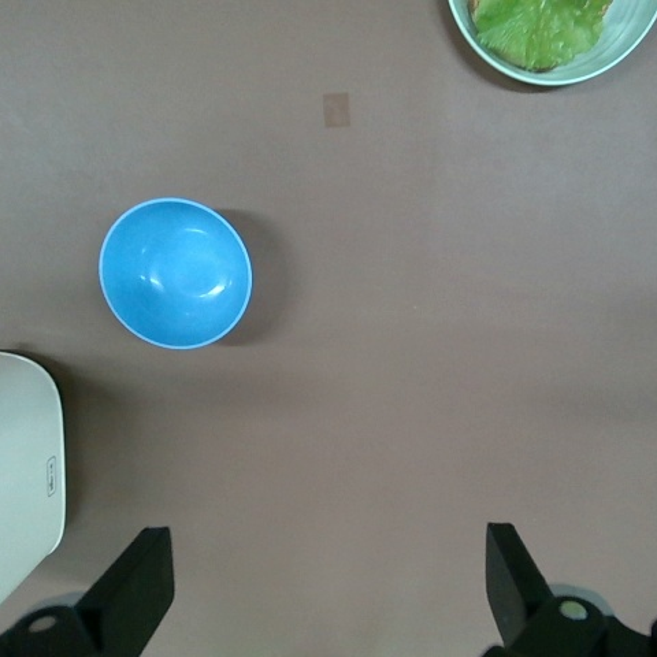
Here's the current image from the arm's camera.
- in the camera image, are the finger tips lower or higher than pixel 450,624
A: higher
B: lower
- A
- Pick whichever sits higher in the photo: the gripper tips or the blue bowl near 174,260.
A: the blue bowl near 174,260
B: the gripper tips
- A
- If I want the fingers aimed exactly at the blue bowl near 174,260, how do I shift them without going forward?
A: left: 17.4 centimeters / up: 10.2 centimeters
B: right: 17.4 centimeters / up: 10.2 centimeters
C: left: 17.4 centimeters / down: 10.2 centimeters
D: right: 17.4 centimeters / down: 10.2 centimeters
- A
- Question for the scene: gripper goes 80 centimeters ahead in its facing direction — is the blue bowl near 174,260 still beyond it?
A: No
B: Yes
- A
